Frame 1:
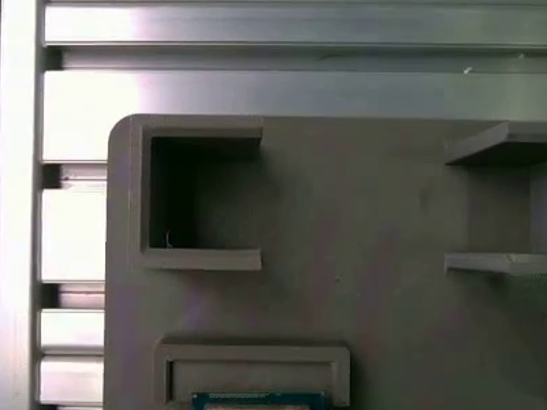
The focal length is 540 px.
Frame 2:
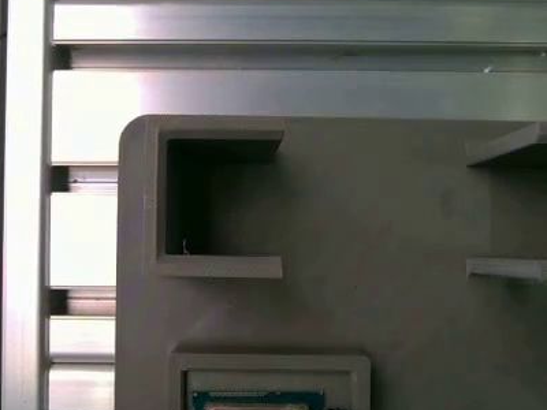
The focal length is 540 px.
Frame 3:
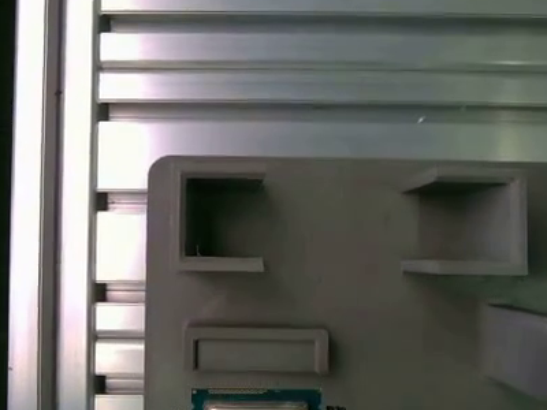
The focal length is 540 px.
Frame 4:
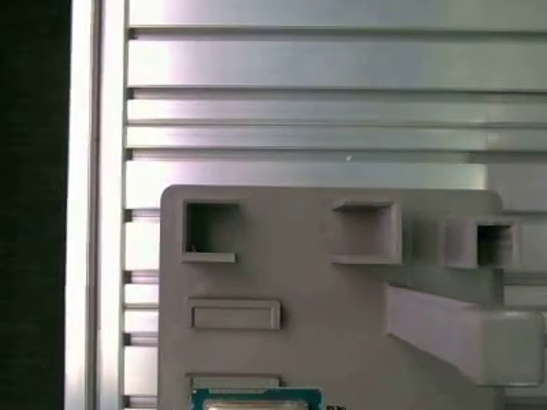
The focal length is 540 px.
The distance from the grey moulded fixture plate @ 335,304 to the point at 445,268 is 7 centimeters.
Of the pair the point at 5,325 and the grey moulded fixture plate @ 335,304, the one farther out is the point at 5,325.
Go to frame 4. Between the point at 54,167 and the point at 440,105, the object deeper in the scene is the point at 54,167.
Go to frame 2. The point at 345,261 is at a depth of 17 centimeters.
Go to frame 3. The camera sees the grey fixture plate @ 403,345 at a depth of 23 centimeters.
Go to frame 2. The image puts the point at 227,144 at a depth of 14 centimeters.
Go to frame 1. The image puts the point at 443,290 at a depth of 18 centimeters.
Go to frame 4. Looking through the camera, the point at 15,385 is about 113 centimeters away.
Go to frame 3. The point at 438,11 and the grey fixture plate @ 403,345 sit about 15 centimeters from each other.
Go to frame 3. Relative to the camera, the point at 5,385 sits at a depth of 102 centimeters.
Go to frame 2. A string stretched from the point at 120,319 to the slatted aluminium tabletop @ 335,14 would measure 12 centimeters.
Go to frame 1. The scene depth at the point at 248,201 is 17 centimeters.
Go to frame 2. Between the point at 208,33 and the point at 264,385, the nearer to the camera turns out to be the point at 264,385.
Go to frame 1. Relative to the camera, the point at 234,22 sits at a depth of 18 centimeters.
